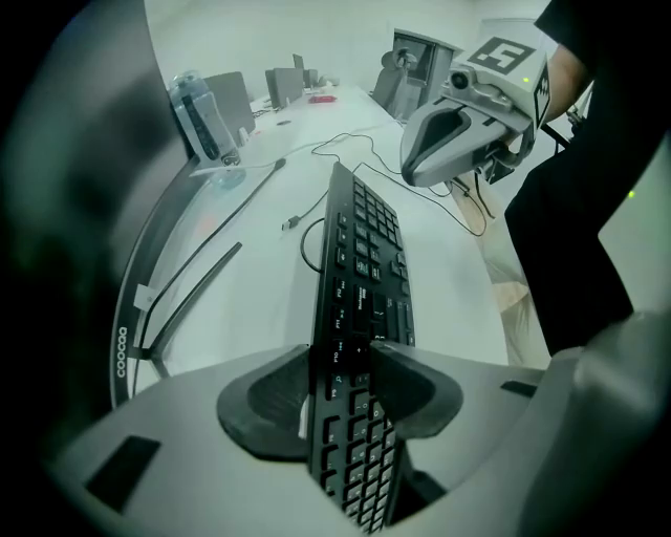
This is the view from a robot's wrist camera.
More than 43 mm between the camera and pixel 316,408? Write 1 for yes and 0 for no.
1
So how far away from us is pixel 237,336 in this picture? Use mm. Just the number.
169
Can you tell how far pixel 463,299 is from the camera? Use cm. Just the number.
18
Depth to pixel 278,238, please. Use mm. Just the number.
234
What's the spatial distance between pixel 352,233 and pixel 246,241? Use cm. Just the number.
19
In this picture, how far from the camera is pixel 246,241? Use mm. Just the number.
233
